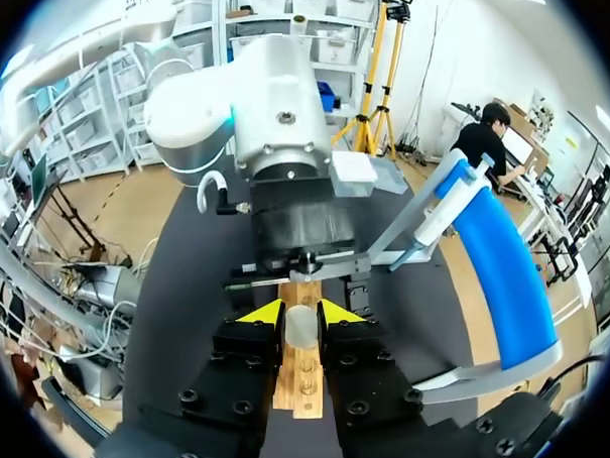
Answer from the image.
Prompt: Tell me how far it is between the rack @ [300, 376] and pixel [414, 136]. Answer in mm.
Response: Roughly 2791 mm

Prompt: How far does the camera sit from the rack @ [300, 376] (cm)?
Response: Roughly 22 cm

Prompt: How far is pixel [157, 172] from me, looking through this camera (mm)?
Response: Roughly 1833 mm

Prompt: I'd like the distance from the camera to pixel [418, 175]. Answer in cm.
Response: Roughly 203 cm

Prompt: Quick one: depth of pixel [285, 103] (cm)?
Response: Roughly 17 cm

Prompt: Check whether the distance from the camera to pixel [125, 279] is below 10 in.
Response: No

